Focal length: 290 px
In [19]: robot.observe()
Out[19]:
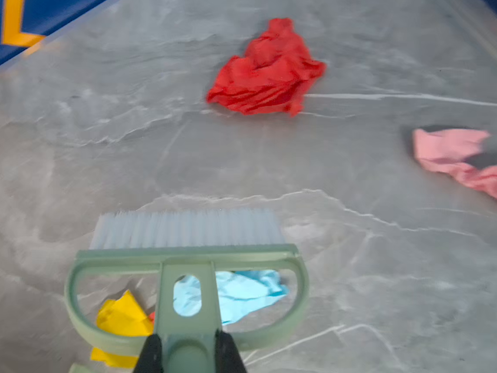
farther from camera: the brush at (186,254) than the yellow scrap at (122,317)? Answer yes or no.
no
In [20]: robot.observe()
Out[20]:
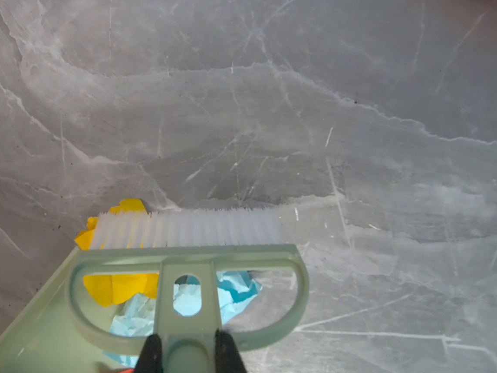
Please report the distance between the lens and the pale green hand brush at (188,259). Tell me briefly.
Close to 10.8 cm.
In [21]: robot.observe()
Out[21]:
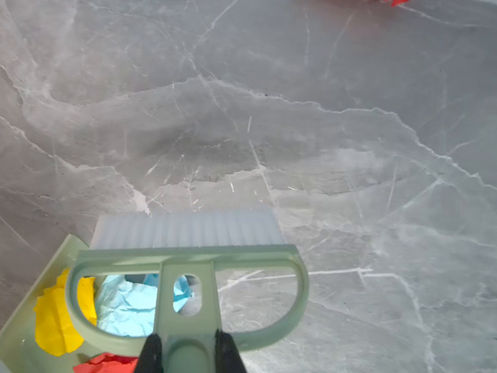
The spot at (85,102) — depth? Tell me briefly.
About 23.7 cm.
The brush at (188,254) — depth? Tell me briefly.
Roughly 10.9 cm.
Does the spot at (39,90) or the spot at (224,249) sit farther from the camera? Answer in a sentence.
I'd go with the spot at (39,90).
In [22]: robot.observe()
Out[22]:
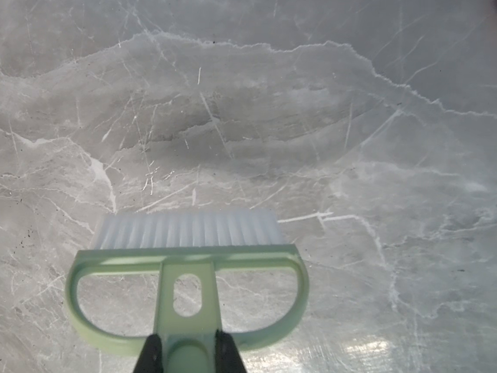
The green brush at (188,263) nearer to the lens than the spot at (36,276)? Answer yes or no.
yes
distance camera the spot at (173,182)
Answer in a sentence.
The camera is 21.4 cm from the spot at (173,182).
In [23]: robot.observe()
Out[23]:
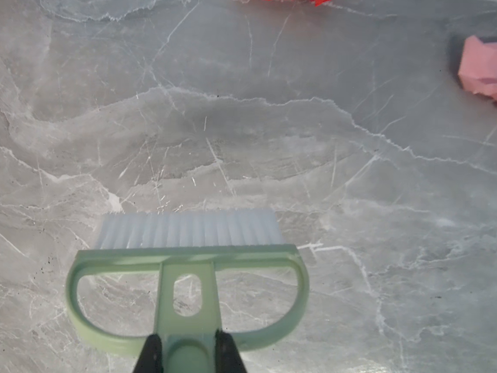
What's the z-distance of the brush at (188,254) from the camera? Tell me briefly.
Estimated at 11.2 cm.
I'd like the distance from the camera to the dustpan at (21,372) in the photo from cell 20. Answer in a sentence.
I'd say 17.6 cm.
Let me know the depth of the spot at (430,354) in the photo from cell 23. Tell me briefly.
Approximately 22.5 cm.
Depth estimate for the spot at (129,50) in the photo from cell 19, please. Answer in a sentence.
The camera is 32.4 cm from the spot at (129,50) in the photo from cell 19.
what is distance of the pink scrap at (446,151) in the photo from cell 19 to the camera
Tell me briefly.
Around 27.7 cm.
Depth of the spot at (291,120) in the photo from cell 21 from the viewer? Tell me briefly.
About 23.2 cm.
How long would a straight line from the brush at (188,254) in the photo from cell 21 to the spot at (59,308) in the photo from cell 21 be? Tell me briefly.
About 16.7 cm, straight-line.
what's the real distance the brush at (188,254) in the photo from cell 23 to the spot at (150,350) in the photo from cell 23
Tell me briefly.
Roughly 4.0 cm.
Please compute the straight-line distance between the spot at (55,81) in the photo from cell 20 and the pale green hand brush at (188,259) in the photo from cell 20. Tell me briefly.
Around 16.0 cm.
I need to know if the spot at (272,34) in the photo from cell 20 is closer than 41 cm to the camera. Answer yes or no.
yes
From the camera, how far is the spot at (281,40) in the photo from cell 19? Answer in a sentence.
I'd estimate 28.9 cm.
